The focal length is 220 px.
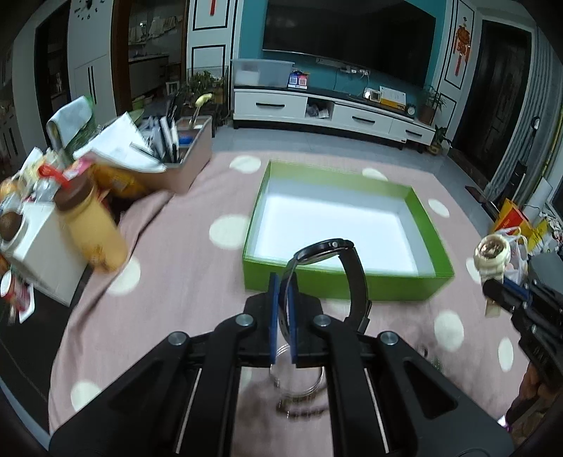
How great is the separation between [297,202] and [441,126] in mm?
2710

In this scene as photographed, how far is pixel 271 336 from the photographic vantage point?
7.4 cm

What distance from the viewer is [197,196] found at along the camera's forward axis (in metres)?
0.381

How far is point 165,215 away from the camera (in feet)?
1.105

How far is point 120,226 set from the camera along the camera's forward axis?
0.291 metres

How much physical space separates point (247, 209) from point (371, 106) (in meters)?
1.786

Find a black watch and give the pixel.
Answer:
[338, 260]

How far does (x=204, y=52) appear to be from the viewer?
4.607 feet

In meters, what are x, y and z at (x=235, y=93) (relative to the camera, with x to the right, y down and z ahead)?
(-0.371, -1.036, 1.486)

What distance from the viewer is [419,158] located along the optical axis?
1877mm

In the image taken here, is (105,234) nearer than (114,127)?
Yes

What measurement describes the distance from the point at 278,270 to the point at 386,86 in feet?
7.570

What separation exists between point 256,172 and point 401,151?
80.13 inches

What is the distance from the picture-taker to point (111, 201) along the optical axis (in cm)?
30.5

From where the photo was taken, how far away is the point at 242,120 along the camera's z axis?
66.21 inches

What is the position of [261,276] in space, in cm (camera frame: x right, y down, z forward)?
(-2.2, 5.8, 23.1)

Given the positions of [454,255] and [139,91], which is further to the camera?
[139,91]

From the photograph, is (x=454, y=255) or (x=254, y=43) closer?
(x=454, y=255)
